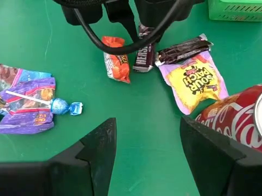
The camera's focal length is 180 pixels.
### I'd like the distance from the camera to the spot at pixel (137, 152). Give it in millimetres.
237 mm

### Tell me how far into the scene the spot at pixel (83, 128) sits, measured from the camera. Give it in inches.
9.7 in

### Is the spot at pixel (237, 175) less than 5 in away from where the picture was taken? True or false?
true

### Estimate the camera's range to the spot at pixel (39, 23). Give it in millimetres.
283 mm

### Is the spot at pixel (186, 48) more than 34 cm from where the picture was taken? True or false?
false

